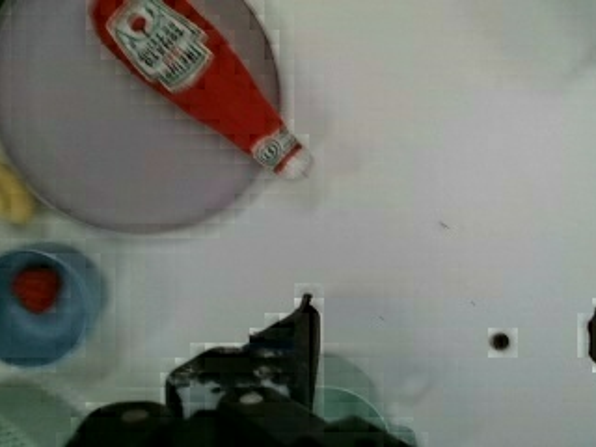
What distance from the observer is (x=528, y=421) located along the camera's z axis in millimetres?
467

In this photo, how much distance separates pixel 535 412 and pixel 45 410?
40.5 cm

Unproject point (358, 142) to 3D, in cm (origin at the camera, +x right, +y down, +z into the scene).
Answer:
(5.4, -7.3, 51.0)

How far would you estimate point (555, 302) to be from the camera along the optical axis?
1.568 feet

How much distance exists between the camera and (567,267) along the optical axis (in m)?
0.481

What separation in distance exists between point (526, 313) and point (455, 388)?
0.287 feet

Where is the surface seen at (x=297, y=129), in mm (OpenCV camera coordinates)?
(-1, -83, 510)

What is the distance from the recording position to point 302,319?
14.4cm

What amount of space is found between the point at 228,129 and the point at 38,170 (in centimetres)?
16.8

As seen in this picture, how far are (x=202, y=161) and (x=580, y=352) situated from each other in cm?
36.0

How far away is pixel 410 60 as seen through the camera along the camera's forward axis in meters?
0.510

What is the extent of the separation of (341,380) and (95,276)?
22.7 cm

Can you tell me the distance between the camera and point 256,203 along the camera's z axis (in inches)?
20.11

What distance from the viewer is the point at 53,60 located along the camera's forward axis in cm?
49.2

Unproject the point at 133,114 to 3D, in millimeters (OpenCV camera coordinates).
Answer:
(-138, -92, 496)

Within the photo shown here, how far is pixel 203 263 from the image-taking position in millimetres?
512

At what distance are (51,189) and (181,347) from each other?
17.2cm

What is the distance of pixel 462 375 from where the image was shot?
480mm
